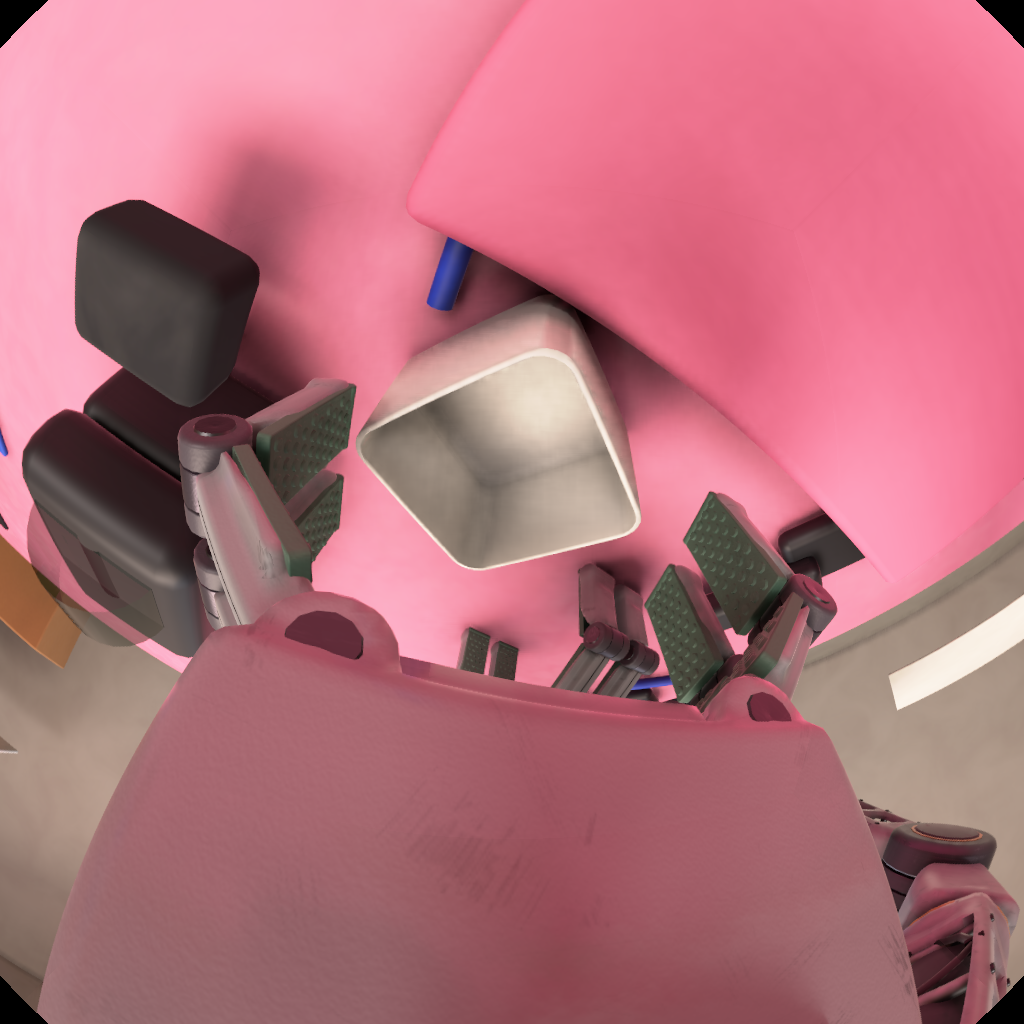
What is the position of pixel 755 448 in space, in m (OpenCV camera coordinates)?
(0.114, -0.030, 0.170)

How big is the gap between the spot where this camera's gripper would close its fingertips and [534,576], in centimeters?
13.6

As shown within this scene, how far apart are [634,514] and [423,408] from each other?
95 millimetres

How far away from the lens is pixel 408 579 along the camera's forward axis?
278 millimetres

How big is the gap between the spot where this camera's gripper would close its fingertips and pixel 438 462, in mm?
55

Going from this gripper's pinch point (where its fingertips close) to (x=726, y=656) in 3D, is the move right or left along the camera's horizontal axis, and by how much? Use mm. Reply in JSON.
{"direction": "right", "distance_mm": 60}

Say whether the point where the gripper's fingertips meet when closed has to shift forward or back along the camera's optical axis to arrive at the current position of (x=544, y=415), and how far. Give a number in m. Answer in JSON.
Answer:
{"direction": "forward", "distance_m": 0.042}

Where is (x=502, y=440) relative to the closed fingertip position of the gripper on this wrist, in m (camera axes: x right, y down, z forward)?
(-0.007, -0.031, 0.054)

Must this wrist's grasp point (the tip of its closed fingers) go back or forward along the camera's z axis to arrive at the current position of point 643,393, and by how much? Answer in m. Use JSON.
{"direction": "forward", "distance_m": 0.031}

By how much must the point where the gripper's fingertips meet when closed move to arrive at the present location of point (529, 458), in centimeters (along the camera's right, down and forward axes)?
(0.6, -2.3, 6.0)

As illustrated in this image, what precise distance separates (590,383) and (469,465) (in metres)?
0.092

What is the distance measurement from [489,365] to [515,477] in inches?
3.69

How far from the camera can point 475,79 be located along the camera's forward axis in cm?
6.6

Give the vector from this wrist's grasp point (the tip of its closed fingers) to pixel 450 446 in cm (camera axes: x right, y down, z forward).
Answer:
(-3.0, -2.8, 5.2)

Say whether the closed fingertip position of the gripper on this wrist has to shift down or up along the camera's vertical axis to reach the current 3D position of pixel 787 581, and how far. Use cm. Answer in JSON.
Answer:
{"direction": "down", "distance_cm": 1.9}

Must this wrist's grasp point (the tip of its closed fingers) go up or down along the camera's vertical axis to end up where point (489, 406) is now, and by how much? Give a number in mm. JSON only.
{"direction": "up", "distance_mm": 43}

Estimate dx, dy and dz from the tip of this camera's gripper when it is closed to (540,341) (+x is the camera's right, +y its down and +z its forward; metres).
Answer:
(0.005, -0.042, -0.029)

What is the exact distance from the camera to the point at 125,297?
2.78 inches

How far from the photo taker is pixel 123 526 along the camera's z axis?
95 mm

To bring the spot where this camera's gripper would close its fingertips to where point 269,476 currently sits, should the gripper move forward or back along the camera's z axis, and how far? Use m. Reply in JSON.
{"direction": "back", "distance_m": 0.054}
